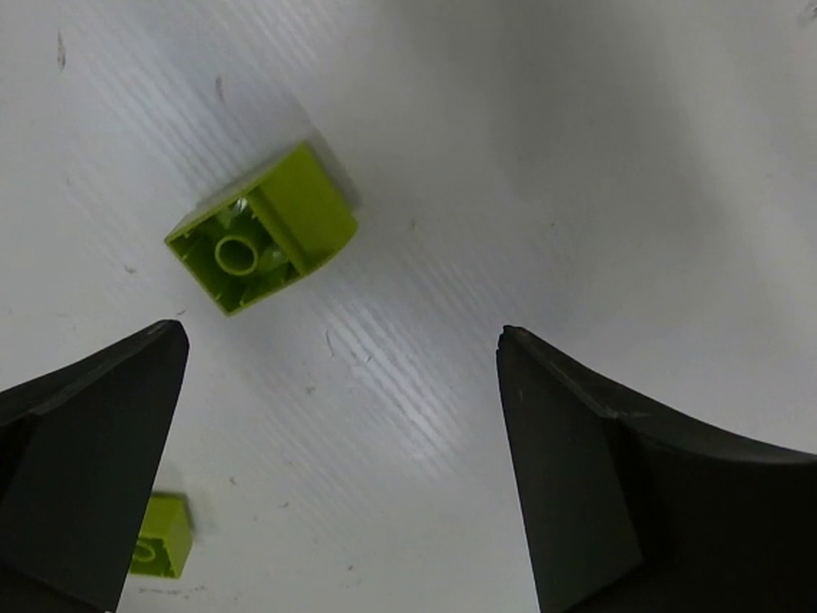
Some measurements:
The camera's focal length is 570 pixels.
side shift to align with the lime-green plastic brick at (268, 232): 21 mm left
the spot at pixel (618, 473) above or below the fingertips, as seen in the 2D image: below
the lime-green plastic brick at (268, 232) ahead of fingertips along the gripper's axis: 34 mm
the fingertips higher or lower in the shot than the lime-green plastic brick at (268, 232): lower
